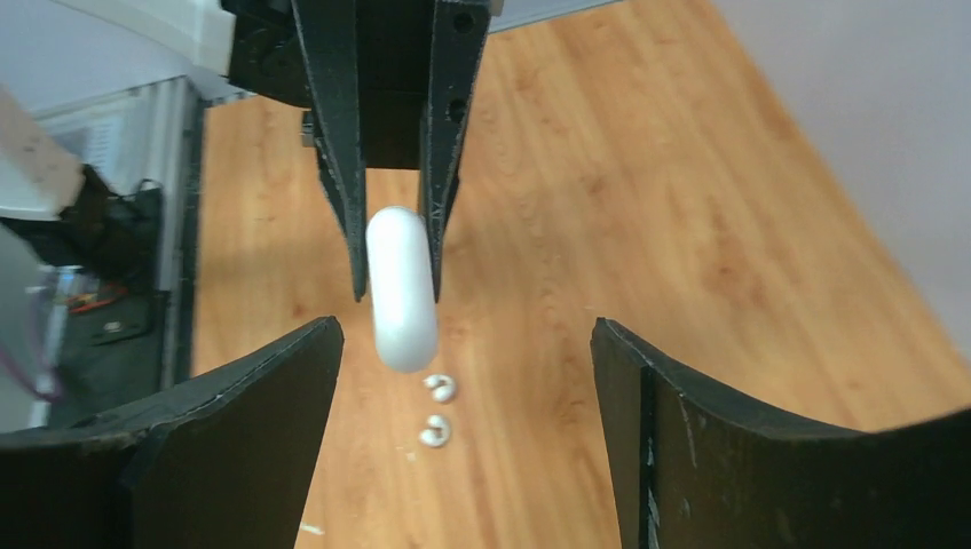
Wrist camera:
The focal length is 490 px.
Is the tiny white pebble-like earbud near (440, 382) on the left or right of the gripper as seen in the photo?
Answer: left
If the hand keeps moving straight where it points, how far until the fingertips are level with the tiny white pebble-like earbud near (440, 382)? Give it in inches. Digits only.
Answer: 5.4
